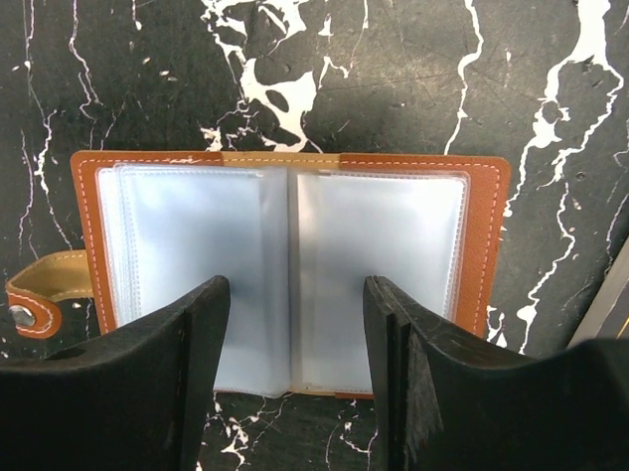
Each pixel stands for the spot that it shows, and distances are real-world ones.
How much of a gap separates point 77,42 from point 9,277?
4.31 inches

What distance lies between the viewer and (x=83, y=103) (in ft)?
0.49

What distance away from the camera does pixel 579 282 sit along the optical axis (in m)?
0.15

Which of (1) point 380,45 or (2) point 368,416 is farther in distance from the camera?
(2) point 368,416

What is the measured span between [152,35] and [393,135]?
0.09 m

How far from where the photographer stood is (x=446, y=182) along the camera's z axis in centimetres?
13.3

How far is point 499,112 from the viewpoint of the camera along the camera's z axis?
0.437ft

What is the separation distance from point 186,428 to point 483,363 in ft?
0.23

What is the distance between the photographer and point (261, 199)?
0.456 ft

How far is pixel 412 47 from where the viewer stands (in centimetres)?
13.1

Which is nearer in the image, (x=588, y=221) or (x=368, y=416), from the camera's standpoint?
(x=588, y=221)

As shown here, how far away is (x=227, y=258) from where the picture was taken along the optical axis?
0.15 meters

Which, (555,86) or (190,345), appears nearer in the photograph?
(190,345)

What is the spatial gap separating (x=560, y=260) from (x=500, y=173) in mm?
45

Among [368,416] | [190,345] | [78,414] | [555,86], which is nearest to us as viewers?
[78,414]

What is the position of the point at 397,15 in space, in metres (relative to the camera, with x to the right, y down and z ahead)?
(0.028, -0.073, 0.128)

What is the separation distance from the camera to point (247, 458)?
7.56 inches

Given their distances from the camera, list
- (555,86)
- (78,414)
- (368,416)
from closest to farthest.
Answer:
(78,414), (555,86), (368,416)

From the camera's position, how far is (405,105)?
13.6cm

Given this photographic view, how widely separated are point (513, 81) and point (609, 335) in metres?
0.10

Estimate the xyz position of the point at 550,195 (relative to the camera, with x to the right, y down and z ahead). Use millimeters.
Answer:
(85, -14, 139)

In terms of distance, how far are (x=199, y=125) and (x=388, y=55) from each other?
0.07 m

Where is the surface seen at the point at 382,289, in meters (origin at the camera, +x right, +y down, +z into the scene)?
(0.022, 0.017, 0.126)
